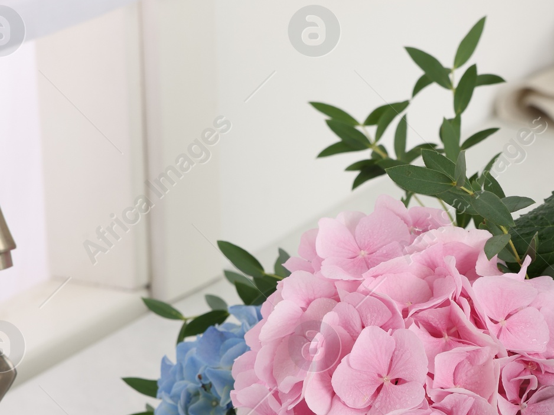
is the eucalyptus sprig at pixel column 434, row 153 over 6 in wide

no

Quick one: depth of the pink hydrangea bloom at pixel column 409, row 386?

about 38.2 in

